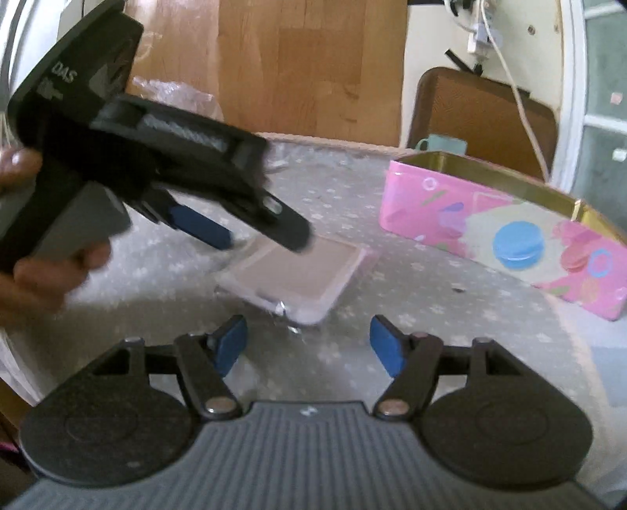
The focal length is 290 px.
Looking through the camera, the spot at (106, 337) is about 5.3 in away.
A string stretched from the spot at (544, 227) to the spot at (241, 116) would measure 23.4 in.
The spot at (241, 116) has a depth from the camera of 22.9 in.
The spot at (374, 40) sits 18.0 in from the camera.
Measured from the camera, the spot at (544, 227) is 7.3 in away.
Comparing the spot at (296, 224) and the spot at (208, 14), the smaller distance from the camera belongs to the spot at (296, 224).
